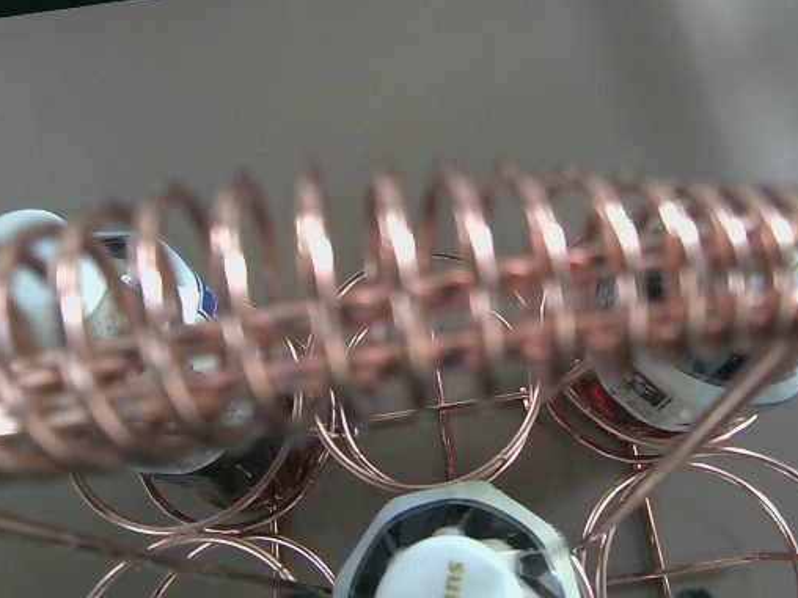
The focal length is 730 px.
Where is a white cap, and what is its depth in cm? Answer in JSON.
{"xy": [446, 565], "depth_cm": 15.5}
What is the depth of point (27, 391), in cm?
11.1
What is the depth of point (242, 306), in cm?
11.4
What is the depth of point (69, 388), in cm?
11.1
